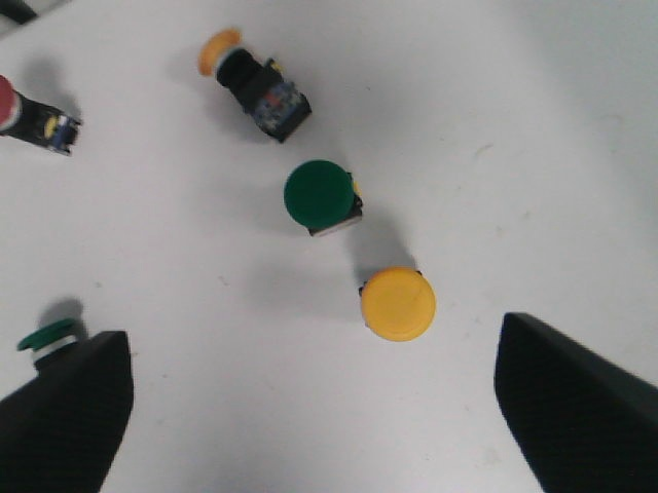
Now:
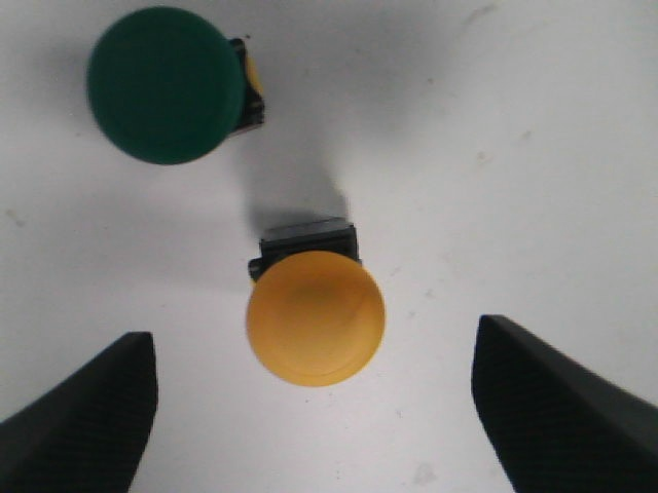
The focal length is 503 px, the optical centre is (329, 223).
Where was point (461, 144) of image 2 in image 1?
[485, 222]
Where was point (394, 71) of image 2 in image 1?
[438, 183]
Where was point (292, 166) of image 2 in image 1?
[381, 242]
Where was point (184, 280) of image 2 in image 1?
[318, 316]
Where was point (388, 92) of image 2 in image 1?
[435, 195]
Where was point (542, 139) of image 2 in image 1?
[537, 215]
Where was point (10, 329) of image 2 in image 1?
[216, 350]
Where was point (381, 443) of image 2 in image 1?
[455, 431]
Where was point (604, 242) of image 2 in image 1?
[594, 280]
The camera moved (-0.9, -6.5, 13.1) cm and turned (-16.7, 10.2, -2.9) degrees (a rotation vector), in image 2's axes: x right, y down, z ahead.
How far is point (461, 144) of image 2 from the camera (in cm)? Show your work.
In image 1: (485, 222)
Lens distortion: small
Corrected for the turn = (485, 222) rotated by (16.7, -10.2, 2.9) degrees = (398, 80)
Shift in y = 80 - 144 = -64 px
Pixels from centre = 80 - 223 = -143 px
Depth = (focal length * move down - pixels from centre * move ahead) / shift = (503 * (-6.5) - (-143) * 13.1) / (-64) = (-3269.5 - (-1873.3)) / (-64) = -1396.2 / (-64) = 21.8 cm
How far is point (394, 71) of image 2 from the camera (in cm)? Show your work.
In image 1: (438, 183)
Lens distortion: small
Corrected for the turn = (438, 183) rotated by (16.7, -10.2, 2.9) degrees = (356, 34)
Shift in x = 356 - 394 = -38 px
Pixels from centre = 356 - 329 = 27 px
Depth = (focal length * move right - pixels from centre * move ahead) / shift = (503 * (-0.9) - 27 * 13.1) / (-38) = (-452.7 - 353.7) / (-38) = -806.4 / (-38) = 21.2 cm
